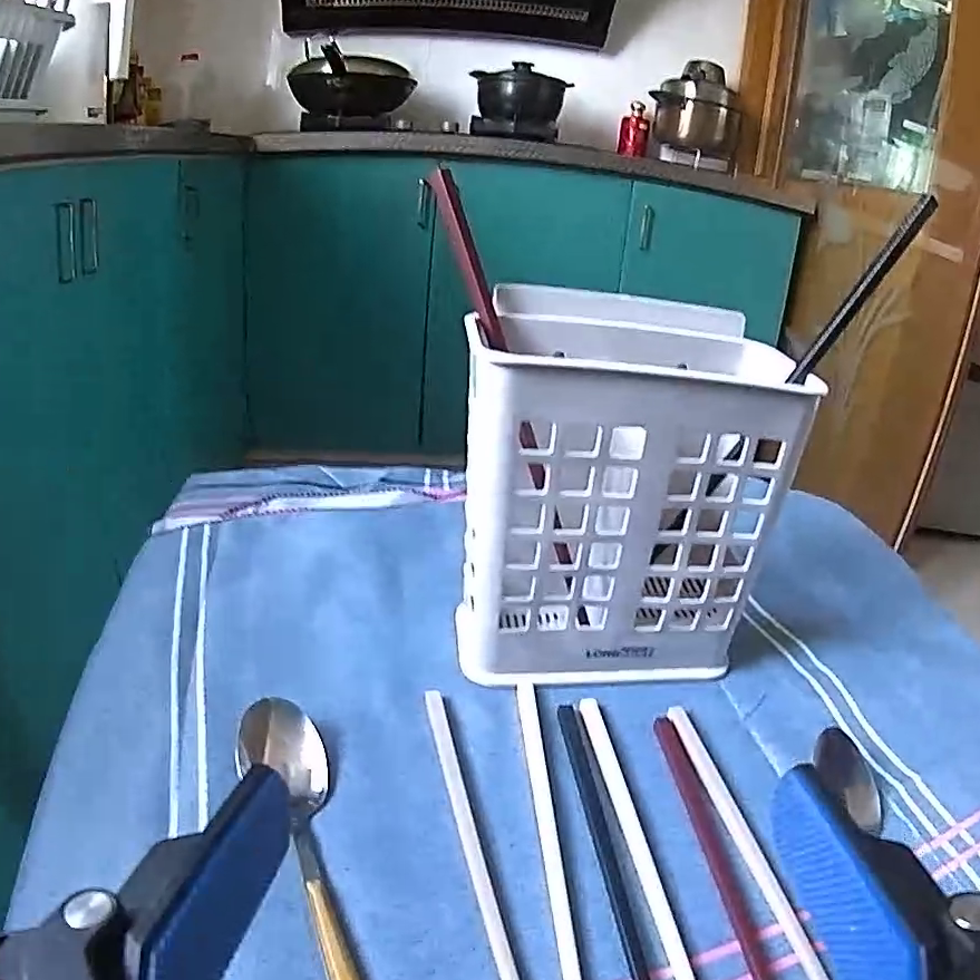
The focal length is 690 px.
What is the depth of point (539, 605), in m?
0.299
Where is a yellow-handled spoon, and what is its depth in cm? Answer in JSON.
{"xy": [319, 882], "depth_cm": 21.4}
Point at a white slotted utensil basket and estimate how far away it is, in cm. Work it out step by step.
Pixel: (631, 503)
Edge pixels: (465, 500), (779, 510)
Size in the image = sqrt((779 - 465)^2 + (510 - 500)^2) = 314 px
True size: about 13.4 cm
Distance from the camera = focal length * true size / size in the image = 690 * 13.4 / 314 = 29.4 cm
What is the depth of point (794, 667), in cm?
35.2
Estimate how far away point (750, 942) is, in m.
0.214
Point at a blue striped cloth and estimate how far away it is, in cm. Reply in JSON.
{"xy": [263, 570], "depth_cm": 36.8}
